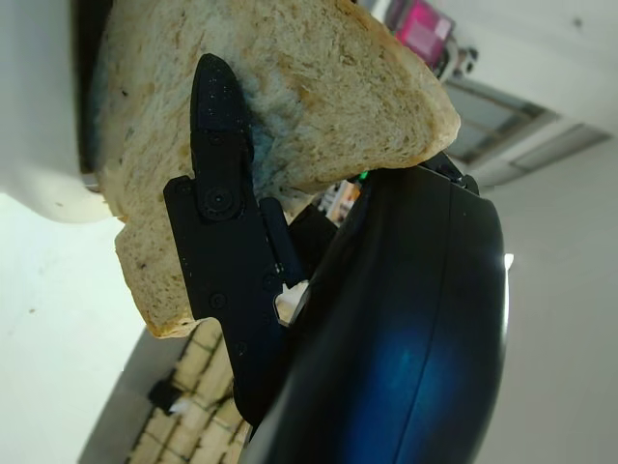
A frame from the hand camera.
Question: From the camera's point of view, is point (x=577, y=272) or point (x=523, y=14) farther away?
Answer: point (x=577, y=272)

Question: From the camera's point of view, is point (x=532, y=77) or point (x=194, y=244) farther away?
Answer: point (x=532, y=77)

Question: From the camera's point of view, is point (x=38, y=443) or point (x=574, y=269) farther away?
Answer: point (x=574, y=269)

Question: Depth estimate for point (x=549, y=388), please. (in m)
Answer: 2.02m

